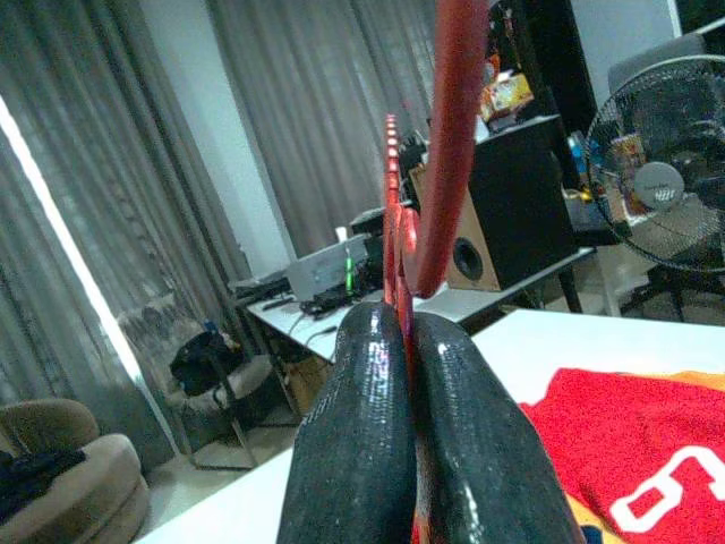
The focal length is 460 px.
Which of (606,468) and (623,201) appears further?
(623,201)

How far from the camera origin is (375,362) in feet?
0.226

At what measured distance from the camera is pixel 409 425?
0.207ft

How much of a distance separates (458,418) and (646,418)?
386mm

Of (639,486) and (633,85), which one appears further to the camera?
(633,85)

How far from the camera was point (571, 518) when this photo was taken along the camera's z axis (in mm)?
55

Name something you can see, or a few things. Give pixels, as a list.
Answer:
- red wire [446, 137]

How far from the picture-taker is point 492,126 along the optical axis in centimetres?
114.9

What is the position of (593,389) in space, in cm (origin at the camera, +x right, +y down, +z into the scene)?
(22.9, 11.8, 45.7)

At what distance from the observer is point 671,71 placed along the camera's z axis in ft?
2.846

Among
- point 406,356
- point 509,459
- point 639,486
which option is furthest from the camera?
point 639,486

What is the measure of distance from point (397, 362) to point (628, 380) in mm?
452

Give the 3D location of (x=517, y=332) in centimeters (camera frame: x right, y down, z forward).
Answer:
(27.2, 10.9, 82.0)

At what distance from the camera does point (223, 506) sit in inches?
23.65

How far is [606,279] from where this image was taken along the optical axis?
116.5 centimetres

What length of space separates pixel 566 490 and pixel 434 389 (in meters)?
0.352

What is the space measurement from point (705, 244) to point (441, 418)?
3.724 ft

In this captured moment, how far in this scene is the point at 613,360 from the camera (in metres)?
0.612
